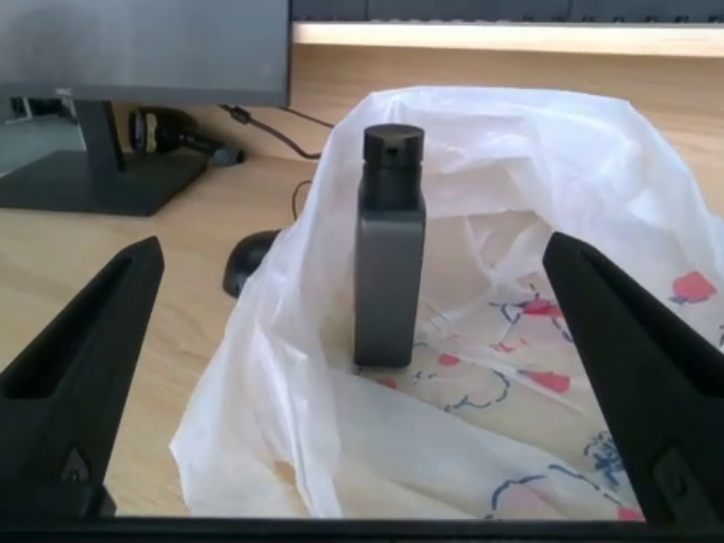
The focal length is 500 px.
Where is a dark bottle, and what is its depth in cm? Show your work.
Location: (391, 211)
Edge pixels: (357, 244), (423, 247)
Size in the image = √((423 − 357)² + (247 − 244)²) = 66 px
Physical size ≈ 3.4 cm
Depth = focal length × physical size ÷ size in the image = 500 × 3.4 ÷ 66 = 25.8 cm
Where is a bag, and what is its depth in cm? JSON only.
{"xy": [465, 436], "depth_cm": 25.1}
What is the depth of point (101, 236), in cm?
47.8
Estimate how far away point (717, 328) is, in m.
0.277
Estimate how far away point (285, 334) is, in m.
0.246
